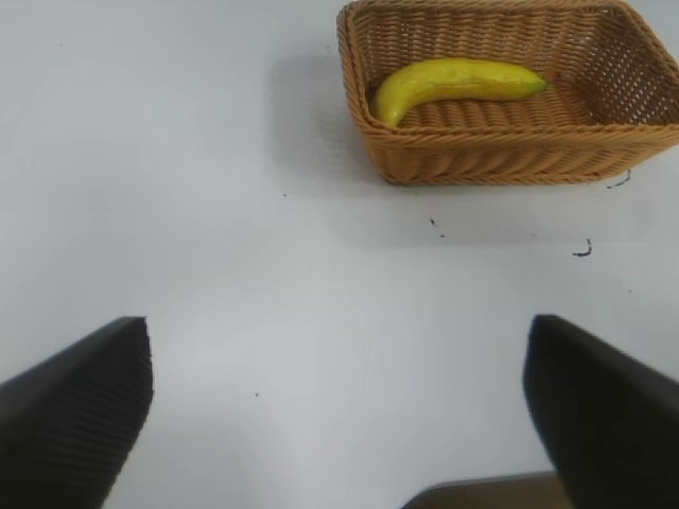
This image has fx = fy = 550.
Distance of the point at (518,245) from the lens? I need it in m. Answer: The depth is 0.373 m.
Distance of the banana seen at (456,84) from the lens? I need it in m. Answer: The depth is 0.421 m.
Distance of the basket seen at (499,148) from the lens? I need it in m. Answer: The depth is 0.344 m.
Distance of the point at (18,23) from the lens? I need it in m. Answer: The depth is 0.472 m.
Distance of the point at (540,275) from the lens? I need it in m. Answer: The depth is 0.360 m.
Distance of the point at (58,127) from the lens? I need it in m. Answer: The depth is 0.408 m.
